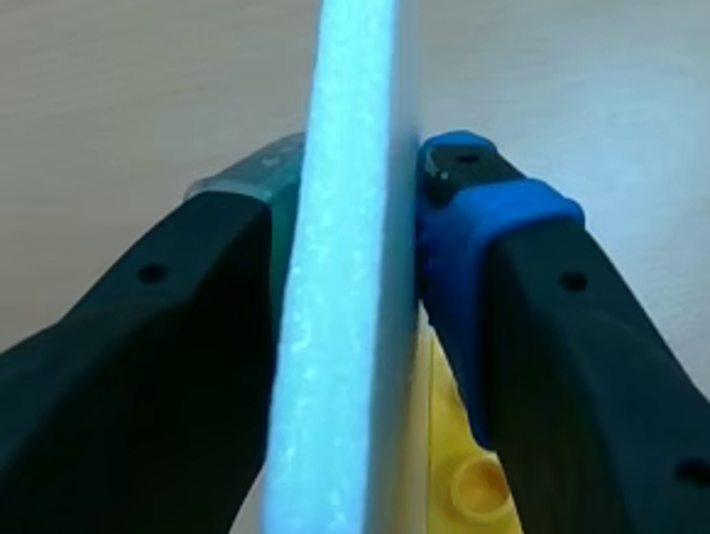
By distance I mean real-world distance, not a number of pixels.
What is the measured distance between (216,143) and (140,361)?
16.4 centimetres

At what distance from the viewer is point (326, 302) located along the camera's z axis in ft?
0.259

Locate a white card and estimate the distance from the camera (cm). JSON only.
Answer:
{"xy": [343, 351], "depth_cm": 7.7}

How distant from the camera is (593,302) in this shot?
0.083 metres

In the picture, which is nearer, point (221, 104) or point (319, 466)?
point (319, 466)

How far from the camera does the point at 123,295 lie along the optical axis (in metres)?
0.090

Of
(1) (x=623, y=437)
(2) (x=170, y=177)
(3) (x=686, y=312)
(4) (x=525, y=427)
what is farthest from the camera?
(2) (x=170, y=177)

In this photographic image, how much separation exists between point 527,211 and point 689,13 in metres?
0.174

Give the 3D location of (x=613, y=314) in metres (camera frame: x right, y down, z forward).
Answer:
(0.022, 0.004, 0.082)

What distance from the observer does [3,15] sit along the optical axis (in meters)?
0.269

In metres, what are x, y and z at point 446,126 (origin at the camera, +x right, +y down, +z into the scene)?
(0.023, -0.035, 0.237)

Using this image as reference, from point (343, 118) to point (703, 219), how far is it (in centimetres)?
15.5

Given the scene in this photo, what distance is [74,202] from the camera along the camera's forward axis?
241mm

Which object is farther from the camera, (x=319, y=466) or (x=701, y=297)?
(x=701, y=297)

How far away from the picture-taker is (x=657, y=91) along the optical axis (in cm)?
23.3

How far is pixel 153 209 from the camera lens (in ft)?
0.779

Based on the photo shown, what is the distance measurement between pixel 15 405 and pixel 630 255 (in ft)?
0.547

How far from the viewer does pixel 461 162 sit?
11.1 cm
